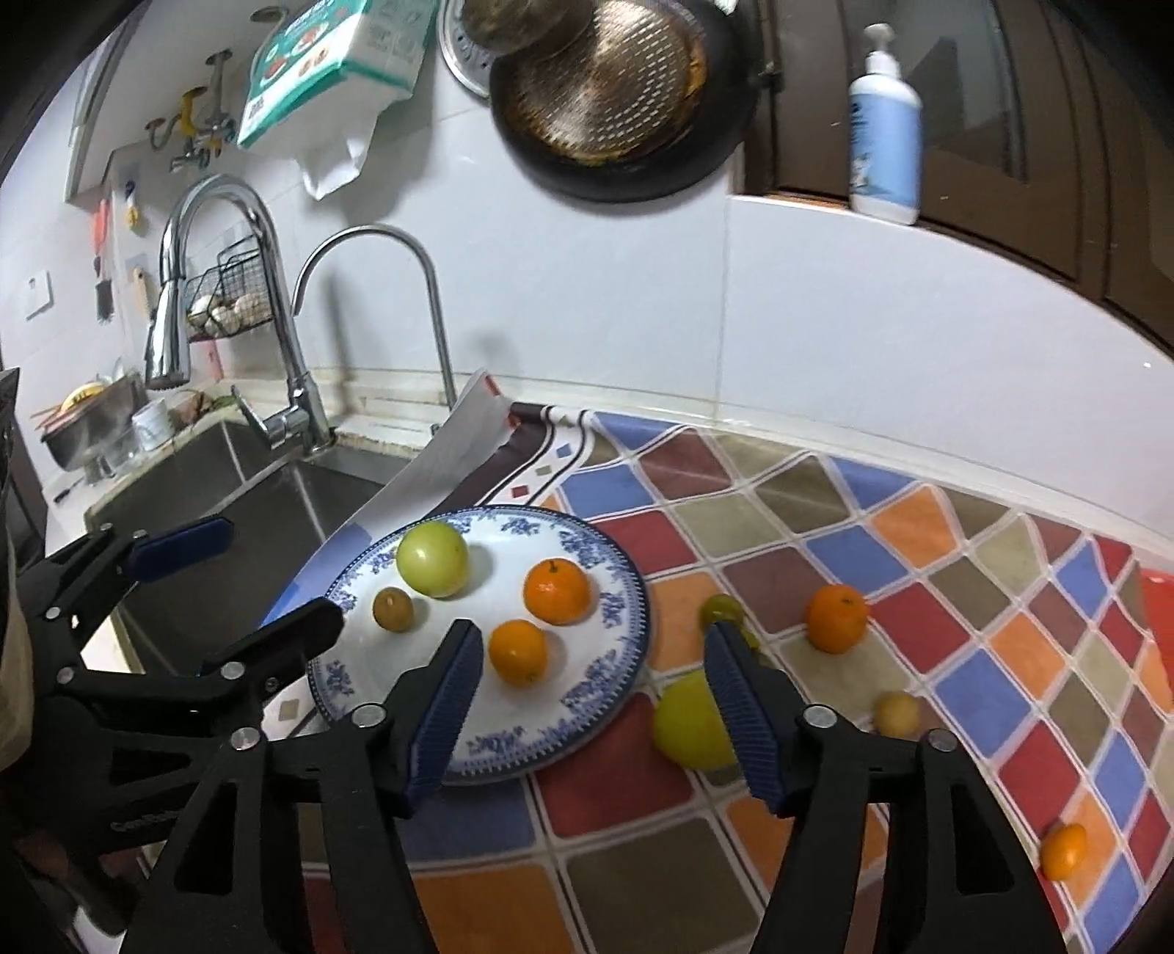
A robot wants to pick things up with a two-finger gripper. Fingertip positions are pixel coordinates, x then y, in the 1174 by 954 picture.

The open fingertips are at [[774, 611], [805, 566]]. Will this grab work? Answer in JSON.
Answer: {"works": false, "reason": "misses"}

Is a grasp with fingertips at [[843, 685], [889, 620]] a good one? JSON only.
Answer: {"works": false, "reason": "slips"}

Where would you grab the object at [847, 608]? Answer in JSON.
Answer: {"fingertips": [[784, 598], [878, 661]]}

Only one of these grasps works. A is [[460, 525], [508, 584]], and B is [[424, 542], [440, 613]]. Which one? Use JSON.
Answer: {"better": "B", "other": "slips"}

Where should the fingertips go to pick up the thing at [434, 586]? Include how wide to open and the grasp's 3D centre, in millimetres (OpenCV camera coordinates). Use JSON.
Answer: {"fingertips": [[383, 574], [491, 574]], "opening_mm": 77, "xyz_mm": [-104, 46, 283]}

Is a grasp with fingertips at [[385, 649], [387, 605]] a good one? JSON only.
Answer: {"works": true}

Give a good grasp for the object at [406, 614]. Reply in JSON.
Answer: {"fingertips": [[368, 614], [436, 630]]}

